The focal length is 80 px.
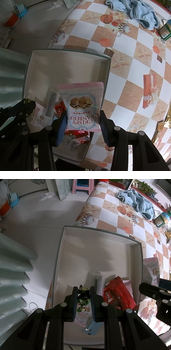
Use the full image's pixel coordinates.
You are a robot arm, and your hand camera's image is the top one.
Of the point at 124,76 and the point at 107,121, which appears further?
the point at 124,76

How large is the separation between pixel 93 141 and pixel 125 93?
0.150m

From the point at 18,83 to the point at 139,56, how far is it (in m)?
0.846

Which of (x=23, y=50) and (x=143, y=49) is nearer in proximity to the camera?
(x=143, y=49)

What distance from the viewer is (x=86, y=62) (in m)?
0.193

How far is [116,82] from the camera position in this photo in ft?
0.622

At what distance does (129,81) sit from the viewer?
185mm

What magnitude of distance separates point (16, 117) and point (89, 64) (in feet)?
0.603

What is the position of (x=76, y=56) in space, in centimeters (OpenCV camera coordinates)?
(-2.2, -6.9, 19.1)

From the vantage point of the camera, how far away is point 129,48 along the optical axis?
7.36 inches

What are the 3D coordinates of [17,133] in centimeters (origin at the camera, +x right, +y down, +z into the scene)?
(-8.8, 6.0, 6.9)

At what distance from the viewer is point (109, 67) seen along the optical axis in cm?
15.9

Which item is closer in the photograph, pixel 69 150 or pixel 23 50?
pixel 69 150

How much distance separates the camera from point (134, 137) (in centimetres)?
5.9

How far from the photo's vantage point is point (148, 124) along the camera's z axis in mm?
172

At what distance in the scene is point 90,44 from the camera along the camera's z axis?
0.200 metres

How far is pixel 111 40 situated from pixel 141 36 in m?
0.108
